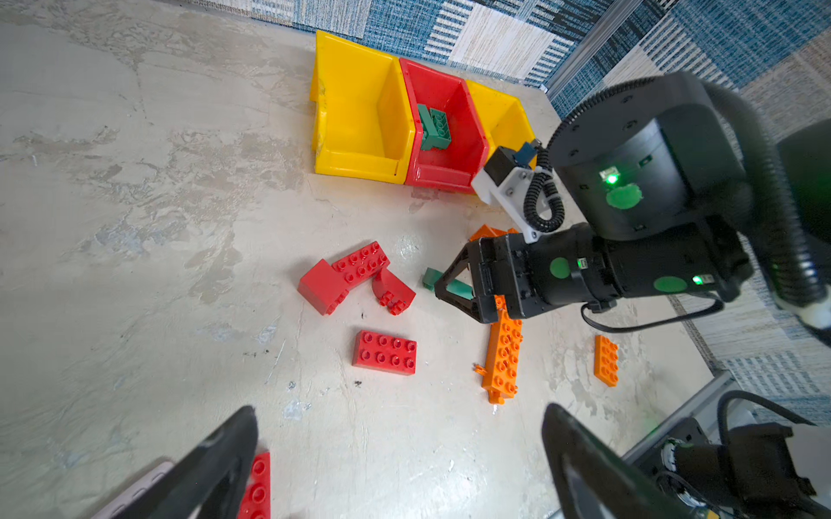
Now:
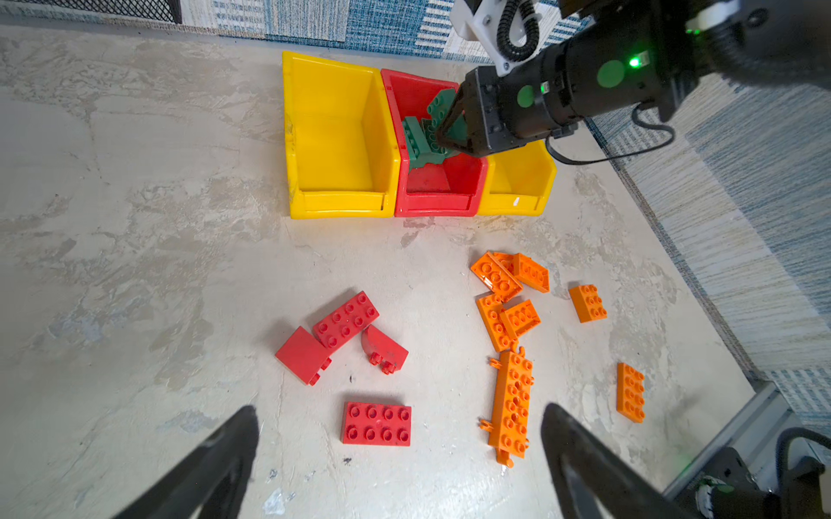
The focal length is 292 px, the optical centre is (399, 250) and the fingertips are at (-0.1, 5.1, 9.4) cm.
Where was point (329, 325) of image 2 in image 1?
[346, 264]
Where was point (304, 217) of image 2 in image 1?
[326, 173]
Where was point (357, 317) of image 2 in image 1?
[371, 261]
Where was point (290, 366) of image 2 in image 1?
[310, 297]
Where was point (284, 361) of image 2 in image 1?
[304, 292]
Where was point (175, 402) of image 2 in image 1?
[207, 313]
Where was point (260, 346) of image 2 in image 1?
[283, 278]
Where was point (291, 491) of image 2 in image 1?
[308, 402]
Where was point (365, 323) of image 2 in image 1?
[377, 268]
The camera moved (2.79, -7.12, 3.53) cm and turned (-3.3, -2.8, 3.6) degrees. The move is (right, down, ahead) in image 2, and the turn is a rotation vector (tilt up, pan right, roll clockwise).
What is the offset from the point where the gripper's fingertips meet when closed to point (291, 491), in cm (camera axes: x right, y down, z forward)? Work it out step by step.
Same point in image 1: (308, 402)
Lens distortion: small
Corrected for the turn = (308, 402) rotated by (3.3, 2.8, -3.6) degrees = (334, 384)
Disparity in y = 384 - 491 = -107 px
Pixels from centre = 384 - 250 = 134 px
Depth = (focal length · move down - pixels from centre · move ahead) / disparity = (292 · (-7.12) - 134 · 3.53) / (-107) = (-2079.04 - 473.02) / (-107) = -2552.06 / (-107) = 23.9 cm
Right of the camera ≈ -8.7 cm
Down from the camera ≈ 18.6 cm
Offset = (right, down, depth) - fingertips = (-8.7, 18.6, 23.9) - (-0.1, 5.1, 9.4) = (-8.6, 13.5, 14.5) cm
Between the fingers? no
